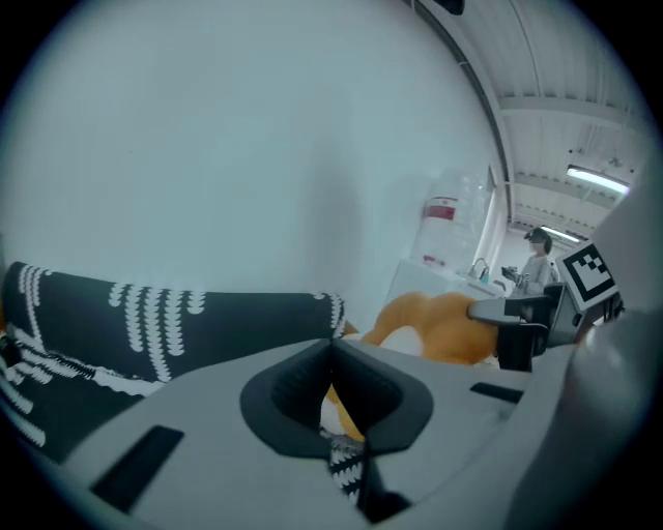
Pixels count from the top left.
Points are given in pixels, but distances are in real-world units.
Prompt: What distance is there between point (366, 208) and point (207, 188)? Reply in plain English.
Response: Point (366, 208) and point (207, 188) are 52.9 centimeters apart.

Prompt: What distance is there between point (402, 288) and point (407, 149)? Reply in plain English.
Response: Point (402, 288) and point (407, 149) are 67.9 centimeters apart.

Prompt: What distance is there between point (186, 298) and point (195, 340)? Reply in plain English.
Response: Point (186, 298) and point (195, 340) are 12.3 centimeters apart.

